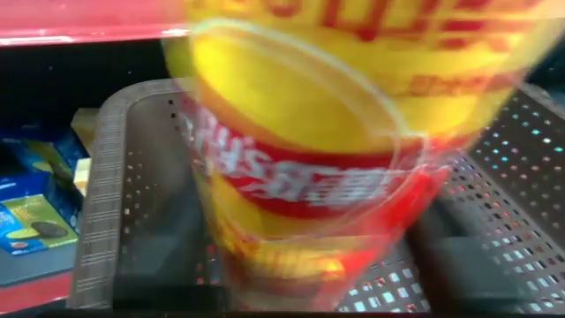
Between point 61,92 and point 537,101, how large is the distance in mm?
580

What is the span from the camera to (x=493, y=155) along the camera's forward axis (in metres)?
0.289

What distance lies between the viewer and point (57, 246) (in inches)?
17.06

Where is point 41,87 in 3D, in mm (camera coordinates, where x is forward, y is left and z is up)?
(417, 353, 110)

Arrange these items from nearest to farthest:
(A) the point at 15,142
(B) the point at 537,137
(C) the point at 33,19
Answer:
(C) the point at 33,19 < (B) the point at 537,137 < (A) the point at 15,142

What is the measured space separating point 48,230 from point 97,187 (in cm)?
34.8

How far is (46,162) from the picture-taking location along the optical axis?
43.2 centimetres

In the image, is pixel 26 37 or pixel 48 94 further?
pixel 48 94

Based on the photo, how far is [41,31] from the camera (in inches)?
7.20

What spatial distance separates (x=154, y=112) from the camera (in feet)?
0.671

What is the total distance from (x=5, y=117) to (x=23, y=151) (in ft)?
0.204

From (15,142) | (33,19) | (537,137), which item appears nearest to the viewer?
(33,19)

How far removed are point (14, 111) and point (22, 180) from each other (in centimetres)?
14.0

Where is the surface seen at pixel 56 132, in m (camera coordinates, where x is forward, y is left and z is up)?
(0.415, 0.329, 0.044)

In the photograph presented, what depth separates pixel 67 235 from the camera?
1.398 ft

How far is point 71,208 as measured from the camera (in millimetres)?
420

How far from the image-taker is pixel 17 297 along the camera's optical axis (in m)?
0.439

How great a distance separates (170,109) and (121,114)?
3.3 centimetres

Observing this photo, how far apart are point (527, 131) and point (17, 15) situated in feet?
1.303

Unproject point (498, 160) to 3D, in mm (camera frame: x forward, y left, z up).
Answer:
(285, -213, 3)

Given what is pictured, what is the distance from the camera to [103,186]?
158 mm

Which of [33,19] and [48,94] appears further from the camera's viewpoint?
[48,94]

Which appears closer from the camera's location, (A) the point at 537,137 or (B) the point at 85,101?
(A) the point at 537,137
